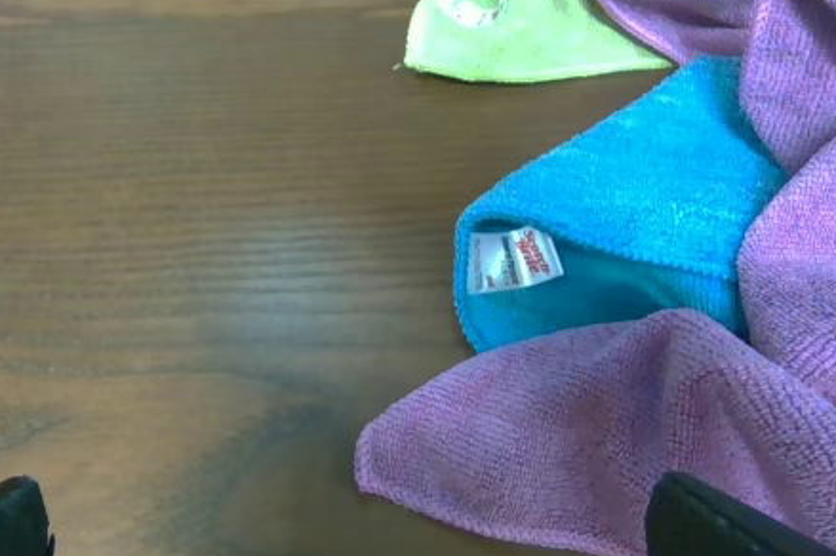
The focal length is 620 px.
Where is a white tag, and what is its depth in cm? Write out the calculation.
Pixel: (515, 258)
Opposite edges: (470, 263), (557, 254)
Size in the image = sqrt((557 - 470)**2 + (263 - 254)**2) = 87 px
Real size ~ 2.8 cm
Distance from the camera = focal length * real size / size in the image = 620 * 2.8 / 87 = 20.0 cm
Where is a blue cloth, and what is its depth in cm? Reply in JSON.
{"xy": [644, 195], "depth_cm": 20.1}
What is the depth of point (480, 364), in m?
0.18
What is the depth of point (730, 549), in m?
0.07
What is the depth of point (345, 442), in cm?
18.8
